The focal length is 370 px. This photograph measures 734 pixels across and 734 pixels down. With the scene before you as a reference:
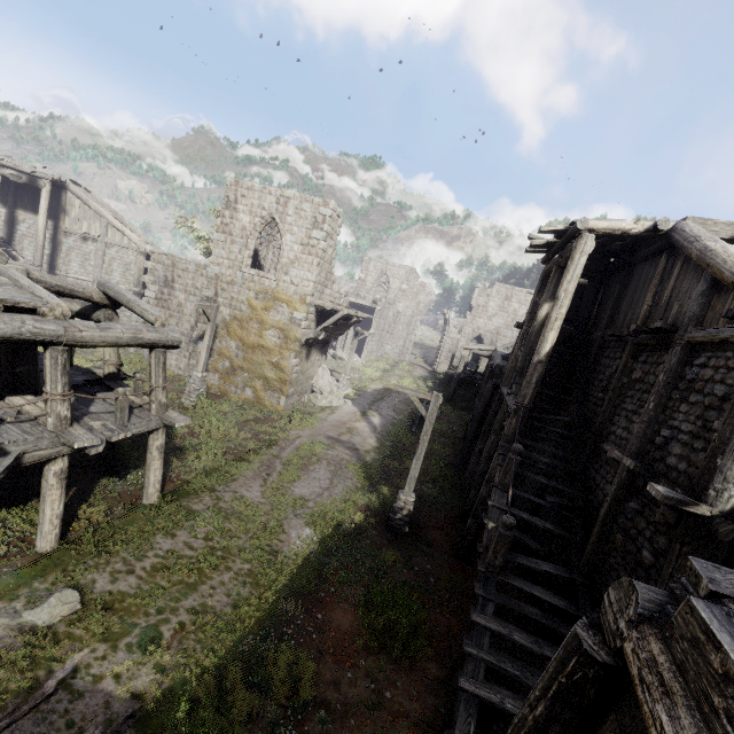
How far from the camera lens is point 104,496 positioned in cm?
1054

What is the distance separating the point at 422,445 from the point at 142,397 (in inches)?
339

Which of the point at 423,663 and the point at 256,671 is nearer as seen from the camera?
the point at 256,671

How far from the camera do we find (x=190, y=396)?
61.1 ft

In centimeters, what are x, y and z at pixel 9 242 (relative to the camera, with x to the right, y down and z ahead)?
(-2285, -796, 2347)

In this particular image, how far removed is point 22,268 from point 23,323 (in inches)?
102

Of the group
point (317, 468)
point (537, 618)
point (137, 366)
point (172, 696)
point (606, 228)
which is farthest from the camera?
point (137, 366)

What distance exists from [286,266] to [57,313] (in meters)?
12.4

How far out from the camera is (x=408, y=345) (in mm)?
42281

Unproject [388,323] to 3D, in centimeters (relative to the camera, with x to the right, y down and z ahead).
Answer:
(246, -498, 4247)

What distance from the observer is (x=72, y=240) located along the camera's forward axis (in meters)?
24.8

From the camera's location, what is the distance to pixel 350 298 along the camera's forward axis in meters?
37.6

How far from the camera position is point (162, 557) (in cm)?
856

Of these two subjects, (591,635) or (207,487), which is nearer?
(591,635)

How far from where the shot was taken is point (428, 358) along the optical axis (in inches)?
1866

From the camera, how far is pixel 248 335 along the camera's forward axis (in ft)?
65.1

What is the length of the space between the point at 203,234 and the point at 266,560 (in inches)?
1000

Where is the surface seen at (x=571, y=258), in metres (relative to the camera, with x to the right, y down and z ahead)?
(5.77, -3.05, 10.34)

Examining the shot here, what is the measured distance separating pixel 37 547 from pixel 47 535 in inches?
14.2

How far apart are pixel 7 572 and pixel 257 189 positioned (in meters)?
17.8

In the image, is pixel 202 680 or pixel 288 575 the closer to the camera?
pixel 202 680

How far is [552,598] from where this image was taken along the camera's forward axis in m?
7.79

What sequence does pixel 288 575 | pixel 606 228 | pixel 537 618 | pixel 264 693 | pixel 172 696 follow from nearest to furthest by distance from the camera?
pixel 172 696 → pixel 264 693 → pixel 537 618 → pixel 288 575 → pixel 606 228
